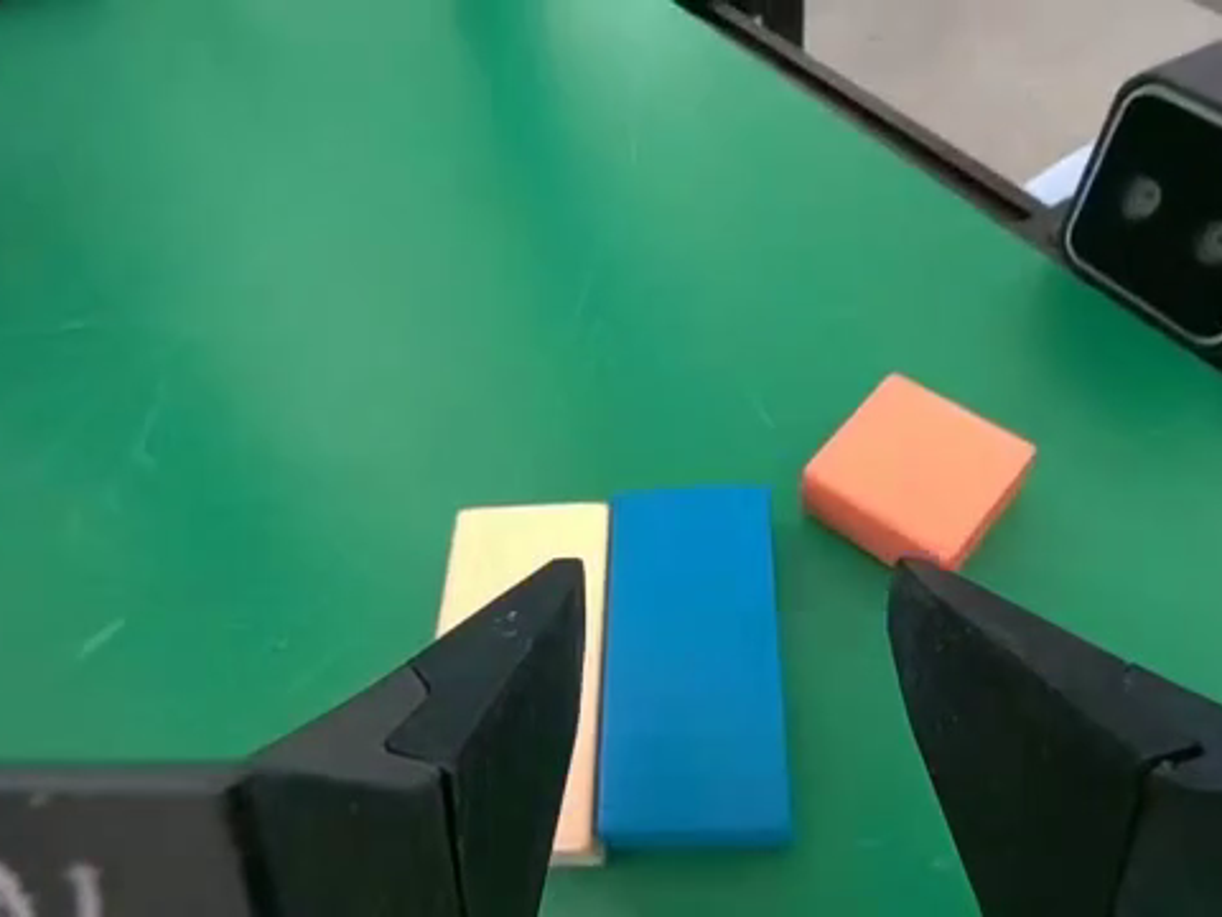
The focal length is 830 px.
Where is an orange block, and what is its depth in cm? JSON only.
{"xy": [920, 469], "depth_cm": 14.6}
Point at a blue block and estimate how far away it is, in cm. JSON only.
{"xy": [693, 655], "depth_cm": 13.2}
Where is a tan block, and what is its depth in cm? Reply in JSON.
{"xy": [520, 546], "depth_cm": 14.7}
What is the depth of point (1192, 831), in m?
0.054
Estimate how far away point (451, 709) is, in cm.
6.7
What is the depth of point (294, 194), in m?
0.242
